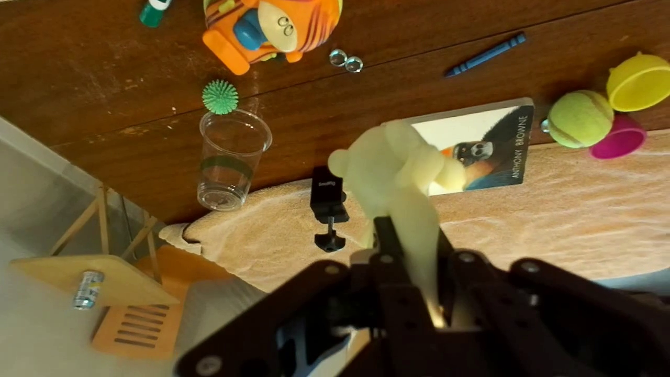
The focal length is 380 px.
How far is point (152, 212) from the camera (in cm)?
71.5
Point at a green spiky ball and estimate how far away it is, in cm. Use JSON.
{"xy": [220, 96], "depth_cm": 42.7}
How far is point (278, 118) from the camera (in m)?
0.49
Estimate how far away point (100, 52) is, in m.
0.41
